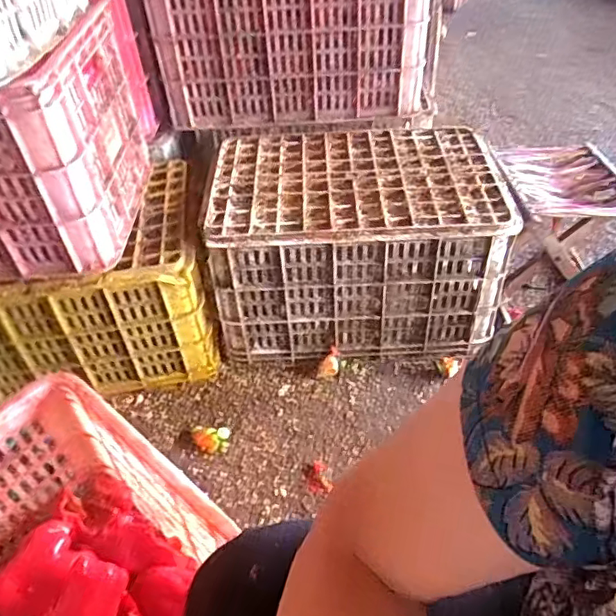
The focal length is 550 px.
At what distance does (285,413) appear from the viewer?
3.189 ft

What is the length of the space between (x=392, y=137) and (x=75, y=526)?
845 mm

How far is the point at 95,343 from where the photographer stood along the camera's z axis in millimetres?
931

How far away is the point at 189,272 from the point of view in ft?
2.898

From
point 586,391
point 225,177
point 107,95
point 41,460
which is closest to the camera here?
point 586,391

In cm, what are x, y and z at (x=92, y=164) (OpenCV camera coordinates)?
(-30.2, -20.1, 78.3)

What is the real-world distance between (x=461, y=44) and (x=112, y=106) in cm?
193.3

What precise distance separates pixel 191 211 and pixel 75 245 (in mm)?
214

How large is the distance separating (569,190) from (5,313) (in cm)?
99.0

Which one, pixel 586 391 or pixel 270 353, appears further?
pixel 270 353

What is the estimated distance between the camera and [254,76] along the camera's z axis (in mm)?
1062

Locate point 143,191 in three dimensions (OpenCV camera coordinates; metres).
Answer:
(-0.296, -0.210, 1.008)

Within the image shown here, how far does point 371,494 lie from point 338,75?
0.952 metres

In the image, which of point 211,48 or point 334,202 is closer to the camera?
point 334,202

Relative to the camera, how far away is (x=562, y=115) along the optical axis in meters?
1.769

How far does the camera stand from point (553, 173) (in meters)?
1.038

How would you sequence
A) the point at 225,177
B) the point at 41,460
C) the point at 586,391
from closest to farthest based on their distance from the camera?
1. the point at 586,391
2. the point at 41,460
3. the point at 225,177

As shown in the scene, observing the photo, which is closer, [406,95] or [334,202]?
[334,202]

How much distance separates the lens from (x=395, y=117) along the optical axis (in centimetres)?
111.6

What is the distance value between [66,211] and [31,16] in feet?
0.783

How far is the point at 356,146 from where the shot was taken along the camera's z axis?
41.66 inches

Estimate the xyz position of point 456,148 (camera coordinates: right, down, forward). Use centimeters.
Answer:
(27.6, -29.6, 101.9)

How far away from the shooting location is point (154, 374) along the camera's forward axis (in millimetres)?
1003
